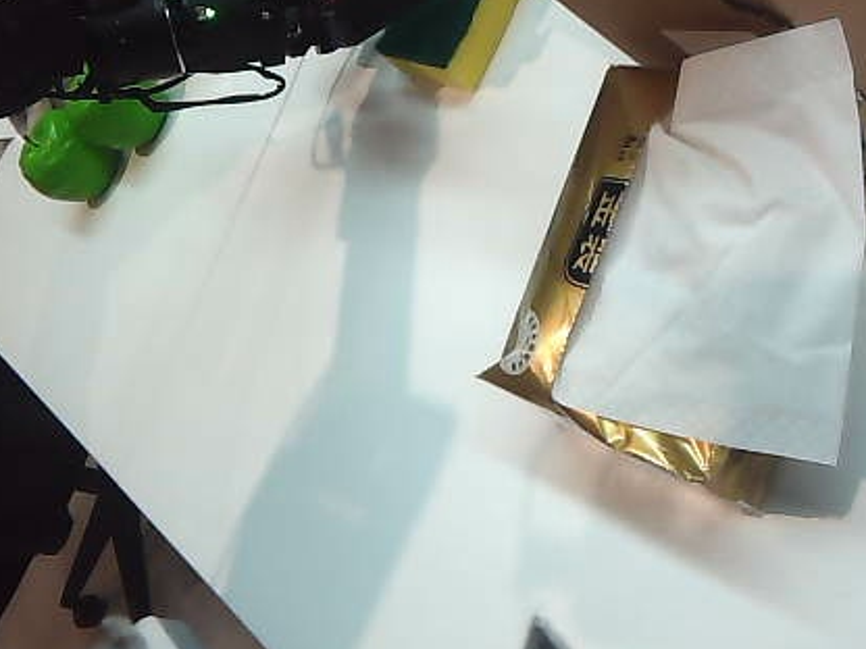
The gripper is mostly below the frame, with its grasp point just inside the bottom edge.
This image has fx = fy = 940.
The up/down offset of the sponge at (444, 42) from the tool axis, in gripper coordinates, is 0.081 m down.
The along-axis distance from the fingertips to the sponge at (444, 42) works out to 0.436 m.
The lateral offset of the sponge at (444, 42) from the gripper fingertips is 0.007 m right.
